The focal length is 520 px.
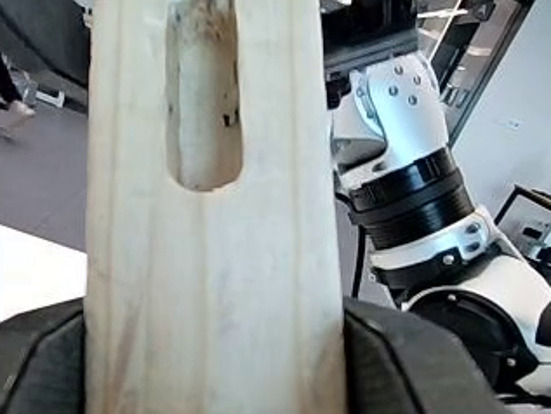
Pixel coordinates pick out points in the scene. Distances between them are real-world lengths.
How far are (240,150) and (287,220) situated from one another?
0.59 inches

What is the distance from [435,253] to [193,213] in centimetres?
24.2

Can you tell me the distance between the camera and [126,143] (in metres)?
0.084

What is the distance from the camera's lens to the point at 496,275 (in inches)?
12.24

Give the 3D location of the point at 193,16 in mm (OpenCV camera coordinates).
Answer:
(-15, -33, 95)

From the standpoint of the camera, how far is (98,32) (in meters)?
0.092

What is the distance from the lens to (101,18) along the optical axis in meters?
0.093

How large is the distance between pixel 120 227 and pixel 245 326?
25 millimetres

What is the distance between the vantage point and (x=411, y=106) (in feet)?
0.938

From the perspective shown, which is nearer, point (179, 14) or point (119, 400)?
point (119, 400)

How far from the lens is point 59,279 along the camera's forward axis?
0.495m

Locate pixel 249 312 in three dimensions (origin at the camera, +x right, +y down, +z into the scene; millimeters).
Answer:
(-4, 16, 78)

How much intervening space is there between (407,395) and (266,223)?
0.108ft

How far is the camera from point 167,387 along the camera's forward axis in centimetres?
7.3

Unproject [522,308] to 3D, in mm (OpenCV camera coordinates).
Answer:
(135, 57, 306)

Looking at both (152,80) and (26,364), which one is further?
(152,80)

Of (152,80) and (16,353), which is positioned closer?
(16,353)

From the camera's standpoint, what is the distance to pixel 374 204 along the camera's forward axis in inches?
11.77

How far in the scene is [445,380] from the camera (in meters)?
0.064

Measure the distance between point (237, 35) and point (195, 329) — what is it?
50 mm
